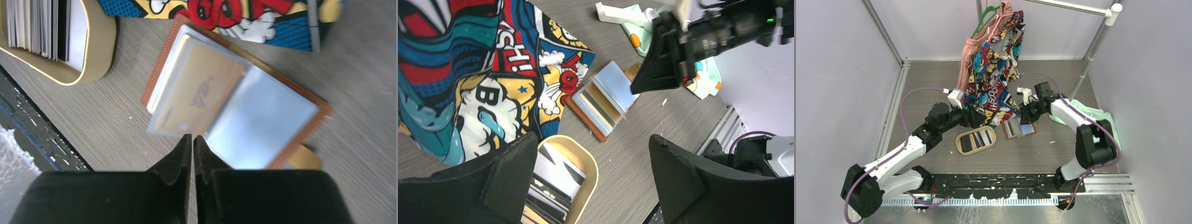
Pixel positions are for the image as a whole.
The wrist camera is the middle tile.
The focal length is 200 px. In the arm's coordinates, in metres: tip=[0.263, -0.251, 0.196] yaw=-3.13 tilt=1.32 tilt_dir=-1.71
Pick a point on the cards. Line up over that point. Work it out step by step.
Cards: pixel (554, 170)
Where the gripper would land: (530, 167)
Offset right in the picture ≈ 0.033 m
Offset up in the picture ≈ -0.003 m
Picture right, in the arm's axes = (cos(yaw), sin(yaw)) = (cos(-3.13), sin(-3.13)) = (-1.000, -0.012)
Picture up, in the arm's axes = (-sin(yaw), cos(yaw)) = (0.012, -1.000)
Move = offset right × picture right + offset up × picture up = 0.033 × (-1.000, -0.012) + (-0.003) × (0.012, -1.000) = (-0.033, 0.003) m
Target = tip + move = (0.263, -0.251) + (-0.033, 0.003) = (0.230, -0.248) m
Distance to move = √((-0.033)² + 0.003²) = 0.033 m
Lined up before the move (within 0.02 m)? 0.033 ≥ 0.02, so no
